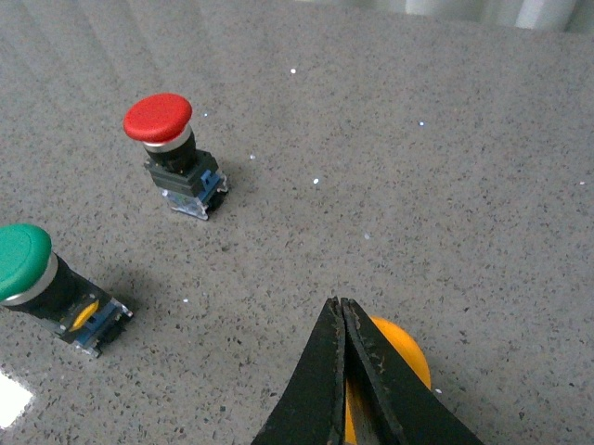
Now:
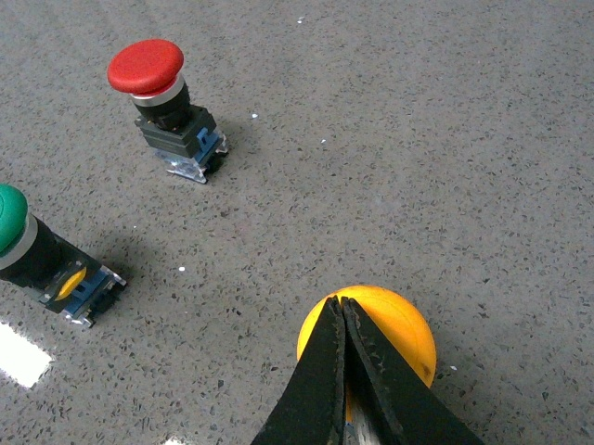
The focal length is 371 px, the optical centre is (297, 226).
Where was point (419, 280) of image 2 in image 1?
[406, 309]
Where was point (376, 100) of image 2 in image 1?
[363, 143]
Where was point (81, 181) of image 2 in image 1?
[89, 217]
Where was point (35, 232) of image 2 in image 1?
[56, 268]
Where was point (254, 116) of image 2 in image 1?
[252, 157]
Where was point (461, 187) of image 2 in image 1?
[442, 224]
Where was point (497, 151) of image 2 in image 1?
[473, 191]
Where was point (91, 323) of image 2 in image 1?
[98, 353]
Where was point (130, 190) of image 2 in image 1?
[136, 226]
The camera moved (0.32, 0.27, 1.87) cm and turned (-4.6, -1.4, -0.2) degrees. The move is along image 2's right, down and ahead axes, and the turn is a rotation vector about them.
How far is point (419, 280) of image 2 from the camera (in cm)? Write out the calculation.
Match in image 1: (406, 309)
Lens distortion: small
With the camera's turn undone = (406, 309) rotated by (4.6, 1.4, 0.2) degrees = (414, 279)
Parallax in x = 414 - 419 = -5 px, too small to triangulate
Estimated depth ~ 19.2 cm
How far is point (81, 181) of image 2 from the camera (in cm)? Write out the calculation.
Match in image 1: (89, 217)
Lens distortion: small
With the camera's turn undone = (89, 217) rotated by (4.6, 1.4, 0.2) degrees = (100, 187)
Parallax in x = 100 - 81 = 19 px
Pixels from centre = 100 - 297 = -197 px
Depth = (focal length * move right - pixels from centre * move ahead) / parallax = (371 * 0.32 - (-197) * 1.87) / 19 = (118.72 - (-368.39)) / 19 = 487.11 / 19 = 25.6 cm
